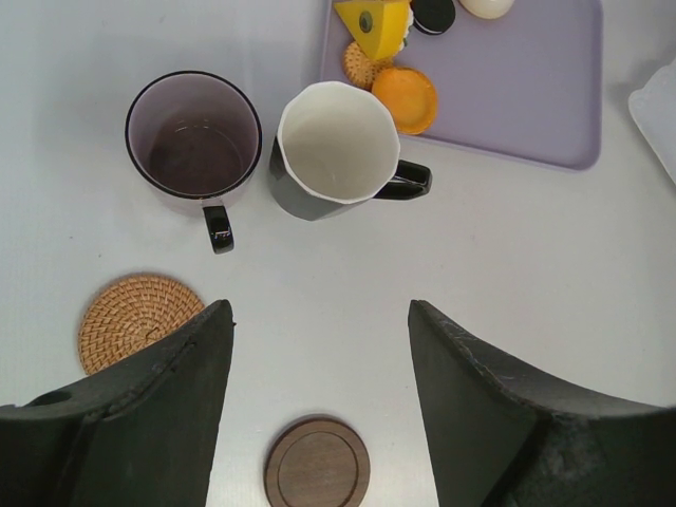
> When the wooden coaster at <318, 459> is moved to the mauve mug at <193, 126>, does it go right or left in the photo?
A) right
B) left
B
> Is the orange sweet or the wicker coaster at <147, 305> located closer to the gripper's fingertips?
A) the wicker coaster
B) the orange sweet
A
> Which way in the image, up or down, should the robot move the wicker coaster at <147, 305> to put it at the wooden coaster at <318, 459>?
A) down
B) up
A
